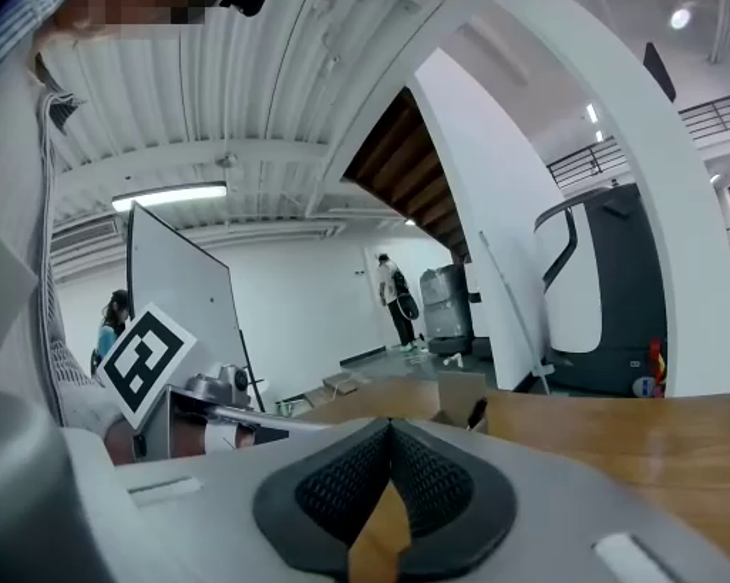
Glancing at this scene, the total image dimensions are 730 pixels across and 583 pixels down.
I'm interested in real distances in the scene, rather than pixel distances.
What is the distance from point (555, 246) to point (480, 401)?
1.188 meters

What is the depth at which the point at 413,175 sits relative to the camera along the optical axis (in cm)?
231.0

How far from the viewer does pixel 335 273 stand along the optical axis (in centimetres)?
378.6

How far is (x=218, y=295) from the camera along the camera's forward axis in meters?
1.531

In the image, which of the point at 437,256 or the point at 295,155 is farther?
the point at 437,256

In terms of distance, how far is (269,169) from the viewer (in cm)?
232.2

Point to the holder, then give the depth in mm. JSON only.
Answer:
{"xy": [457, 400], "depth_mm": 271}

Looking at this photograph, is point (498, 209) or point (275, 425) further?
point (498, 209)

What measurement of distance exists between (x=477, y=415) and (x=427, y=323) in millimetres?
2514

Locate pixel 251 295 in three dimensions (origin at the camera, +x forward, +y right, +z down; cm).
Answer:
(319.5, -177.1, 3.8)

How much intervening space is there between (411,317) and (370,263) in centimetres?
137.8

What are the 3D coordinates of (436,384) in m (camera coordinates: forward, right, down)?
(0.646, 0.233, 0.310)

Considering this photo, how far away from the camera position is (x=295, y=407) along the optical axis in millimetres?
2794

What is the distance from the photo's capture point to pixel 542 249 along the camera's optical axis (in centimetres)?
100.5

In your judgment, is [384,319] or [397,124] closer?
[397,124]

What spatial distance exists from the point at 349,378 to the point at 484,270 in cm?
234.9

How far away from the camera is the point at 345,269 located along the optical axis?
388.1 centimetres

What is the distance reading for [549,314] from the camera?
39.39 inches
